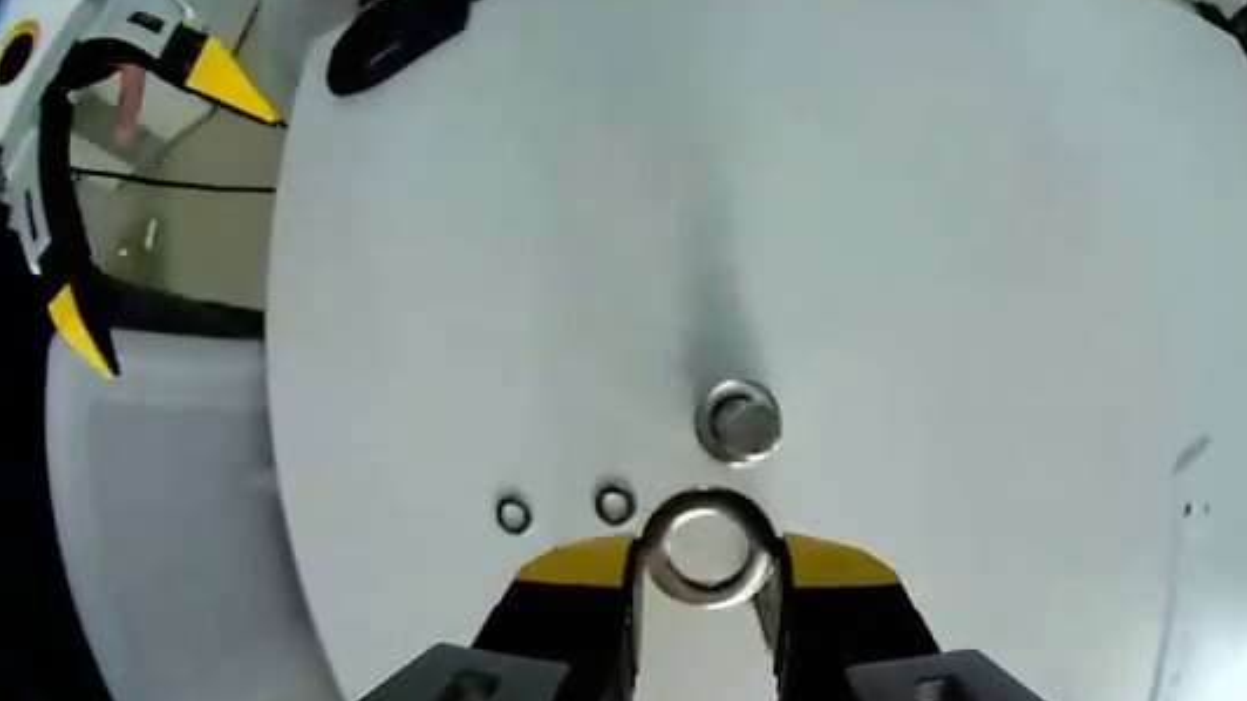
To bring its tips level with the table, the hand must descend 8.7 cm.
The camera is 22.0 cm above the table.
